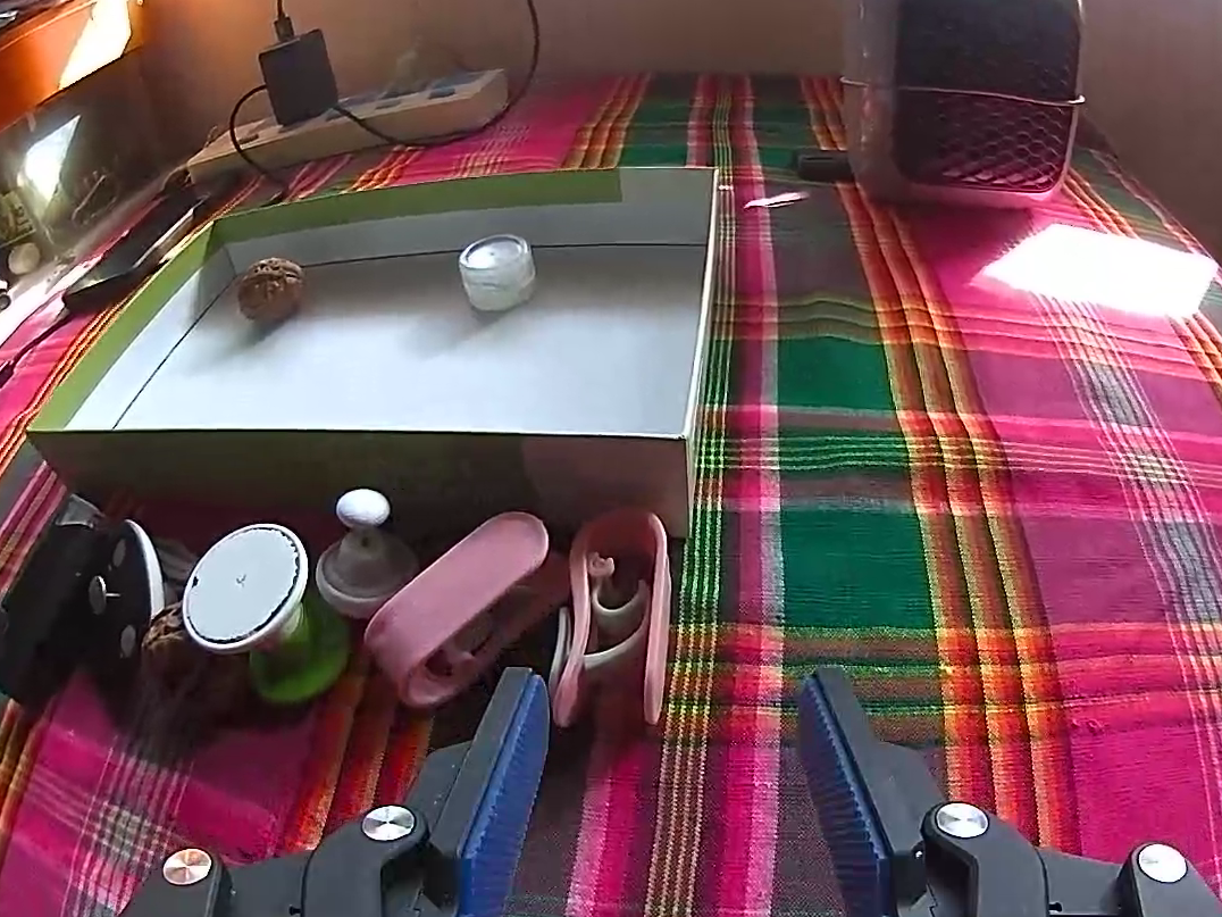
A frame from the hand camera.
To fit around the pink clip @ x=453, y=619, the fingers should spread 2.5 centimetres.
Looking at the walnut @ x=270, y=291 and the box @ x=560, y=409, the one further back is the walnut.
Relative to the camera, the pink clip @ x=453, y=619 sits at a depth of 13.7 centimetres.
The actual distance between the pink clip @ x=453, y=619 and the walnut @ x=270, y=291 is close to 19.1 centimetres.
